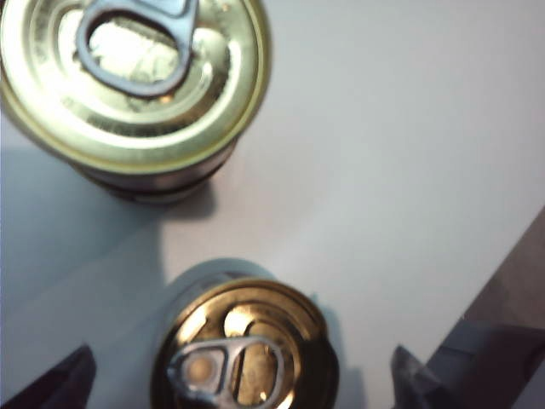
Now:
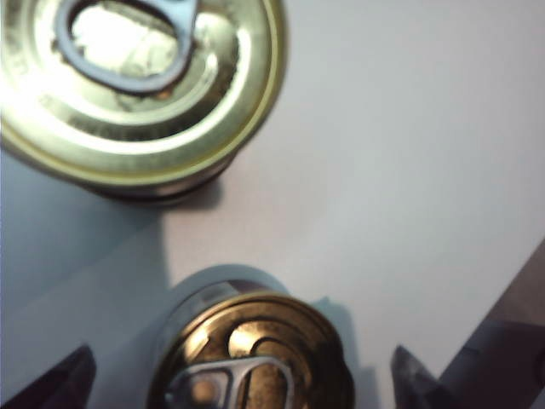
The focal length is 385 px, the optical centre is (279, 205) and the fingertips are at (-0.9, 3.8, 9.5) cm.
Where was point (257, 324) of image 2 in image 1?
[250, 307]
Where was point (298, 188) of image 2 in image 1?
[289, 188]
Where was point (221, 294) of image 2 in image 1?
[218, 281]
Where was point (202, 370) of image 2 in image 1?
[201, 347]
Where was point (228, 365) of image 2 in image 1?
[224, 343]
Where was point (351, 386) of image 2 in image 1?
[336, 366]
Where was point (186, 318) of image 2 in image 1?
[186, 302]
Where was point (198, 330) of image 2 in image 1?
[197, 311]
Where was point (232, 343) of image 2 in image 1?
[227, 324]
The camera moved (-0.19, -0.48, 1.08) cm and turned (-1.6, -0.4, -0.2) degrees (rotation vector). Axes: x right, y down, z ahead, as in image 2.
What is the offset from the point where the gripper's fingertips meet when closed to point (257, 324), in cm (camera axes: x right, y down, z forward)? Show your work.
In image 1: (250, 307)
Lens distortion: small
Corrected for the turn = (250, 307) rotated by (1.6, 0.4, 0.2) degrees = (253, 295)
Shift in y = 295 − 324 = -29 px
Pixels from centre = 295 − 205 = 90 px
Depth = (focal length × move down − pixels from centre × move ahead) ÷ shift = (385 × (-0.48) − 90 × 1.08) ÷ (-29) = (-184.8 − 97.2) ÷ (-29) = -282 ÷ (-29) = 9.7 cm
Right of the camera = (x − centre x) × depth ÷ focal length = (257 − 279) × 9.7 ÷ 385 = -0.6 cm
Down from the camera = (y − centre y) × depth ÷ focal length = (324 − 205) × 9.7 ÷ 385 = 3.0 cm
Offset = (right, down, depth) − fingertips = (-0.6, 3.0, 9.7) − (-0.9, 3.8, 9.5) = (0.3, -0.8, 0.2) cm
Between the fingers? maybe
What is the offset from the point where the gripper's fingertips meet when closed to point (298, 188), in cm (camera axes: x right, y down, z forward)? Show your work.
In image 1: (289, 188)
Lens distortion: small
Corrected for the turn = (289, 188) rotated by (1.6, 0.4, 0.2) degrees = (292, 177)
Shift in y = 177 − 188 = -11 px
Pixels from centre = 177 − 205 = -28 px
Depth = (focal length × move down − pixels from centre × move ahead) ÷ shift = (385 × (-0.48) − (-28) × 1.08) ÷ (-11) = (-184.8 − (-30.24)) ÷ (-11) = -154.56 ÷ (-11) = 14.1 cm
Right of the camera = (x − centre x) × depth ÷ focal length = (298 − 279) × 14.1 ÷ 385 = 0.7 cm
Down from the camera = (y − centre y) × depth ÷ focal length = (188 − 205) × 14.1 ÷ 385 = -0.6 cm
Offset = (right, down, depth) − fingertips = (0.7, -0.6, 14.1) − (-0.9, 3.8, 9.5) = (1.6, -4.4, 4.6) cm
Between the fingers? no
